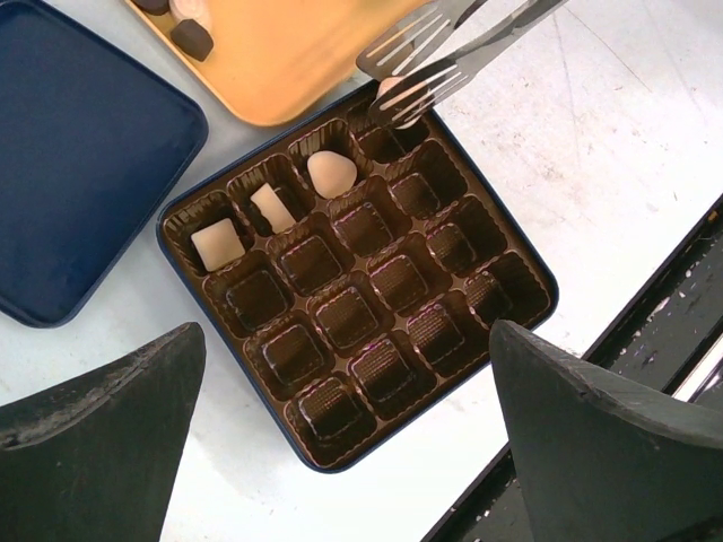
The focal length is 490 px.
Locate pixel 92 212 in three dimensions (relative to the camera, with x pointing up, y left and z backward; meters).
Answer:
(0.040, 0.185, -0.328)

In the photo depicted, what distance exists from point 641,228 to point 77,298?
407 mm

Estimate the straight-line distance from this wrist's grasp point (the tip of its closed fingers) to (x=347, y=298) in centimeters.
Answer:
17.7

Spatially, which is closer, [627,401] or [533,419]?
[627,401]

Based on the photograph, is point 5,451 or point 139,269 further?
point 139,269

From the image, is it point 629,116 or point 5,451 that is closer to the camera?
point 5,451

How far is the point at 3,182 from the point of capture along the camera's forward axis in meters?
0.325

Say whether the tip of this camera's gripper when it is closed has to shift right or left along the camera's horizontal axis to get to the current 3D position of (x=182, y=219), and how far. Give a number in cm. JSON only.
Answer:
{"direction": "left", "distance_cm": 10.5}

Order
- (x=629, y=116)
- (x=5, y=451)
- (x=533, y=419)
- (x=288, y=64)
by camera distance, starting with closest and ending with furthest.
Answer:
1. (x=5, y=451)
2. (x=533, y=419)
3. (x=288, y=64)
4. (x=629, y=116)

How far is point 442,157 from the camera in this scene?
31.3 cm

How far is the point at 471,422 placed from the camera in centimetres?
33.5

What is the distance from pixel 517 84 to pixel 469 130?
2.23 inches

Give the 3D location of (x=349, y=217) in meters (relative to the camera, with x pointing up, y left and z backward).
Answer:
(0.037, 0.008, -0.338)

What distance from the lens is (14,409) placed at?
0.270 feet

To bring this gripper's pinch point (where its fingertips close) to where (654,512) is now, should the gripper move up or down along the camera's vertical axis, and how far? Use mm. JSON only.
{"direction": "down", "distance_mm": 17}

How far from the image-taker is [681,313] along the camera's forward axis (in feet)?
1.180

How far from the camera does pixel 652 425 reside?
7.1 centimetres

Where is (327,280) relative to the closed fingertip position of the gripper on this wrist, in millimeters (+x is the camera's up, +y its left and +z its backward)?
(12, 19, -182)

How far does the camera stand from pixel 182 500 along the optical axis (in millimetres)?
308

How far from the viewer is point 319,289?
0.981 feet

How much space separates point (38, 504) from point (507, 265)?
284mm

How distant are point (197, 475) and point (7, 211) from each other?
219 millimetres

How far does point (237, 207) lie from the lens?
0.987ft

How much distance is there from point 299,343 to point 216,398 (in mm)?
66

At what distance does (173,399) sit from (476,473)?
266 mm

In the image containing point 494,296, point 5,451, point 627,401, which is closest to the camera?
point 5,451

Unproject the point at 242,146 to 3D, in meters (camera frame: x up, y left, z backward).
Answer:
(0.090, 0.086, -0.347)
